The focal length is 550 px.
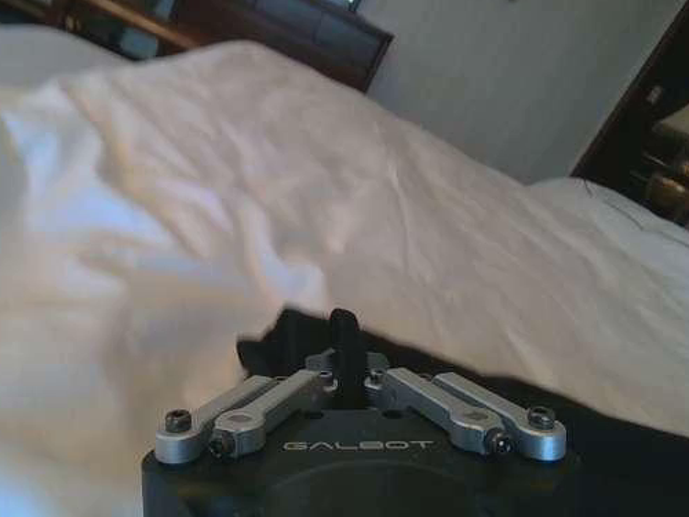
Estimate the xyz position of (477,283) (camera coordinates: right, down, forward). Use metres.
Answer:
(0.129, 0.024, 0.540)

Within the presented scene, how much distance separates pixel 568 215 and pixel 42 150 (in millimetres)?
1157

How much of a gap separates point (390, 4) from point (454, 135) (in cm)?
92.1

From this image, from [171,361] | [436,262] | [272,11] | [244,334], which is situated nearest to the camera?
[171,361]

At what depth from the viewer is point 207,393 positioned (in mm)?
236

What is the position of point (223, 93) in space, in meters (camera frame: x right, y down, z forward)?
(-0.172, -0.236, 0.760)

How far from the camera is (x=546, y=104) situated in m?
3.556

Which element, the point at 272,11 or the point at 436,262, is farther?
the point at 272,11

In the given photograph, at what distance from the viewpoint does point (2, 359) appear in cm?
19.2

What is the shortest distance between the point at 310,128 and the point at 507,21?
3.025m

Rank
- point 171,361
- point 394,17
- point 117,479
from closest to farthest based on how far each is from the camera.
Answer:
point 117,479 < point 171,361 < point 394,17

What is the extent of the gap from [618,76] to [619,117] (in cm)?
27.3

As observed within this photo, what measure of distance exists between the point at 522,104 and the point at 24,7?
9.583 ft

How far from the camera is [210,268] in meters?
0.317

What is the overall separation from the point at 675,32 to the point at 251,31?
252.6 centimetres

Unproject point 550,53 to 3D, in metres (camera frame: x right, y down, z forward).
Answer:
(1.290, -1.291, 3.433)

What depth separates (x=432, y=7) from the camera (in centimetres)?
329.5

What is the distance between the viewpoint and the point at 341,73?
9.807ft

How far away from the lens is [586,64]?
347.0cm

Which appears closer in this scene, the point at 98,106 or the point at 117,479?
the point at 117,479

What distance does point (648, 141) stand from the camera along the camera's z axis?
3.493m

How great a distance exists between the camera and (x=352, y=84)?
9.887 ft

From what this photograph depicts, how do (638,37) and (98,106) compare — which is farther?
(638,37)
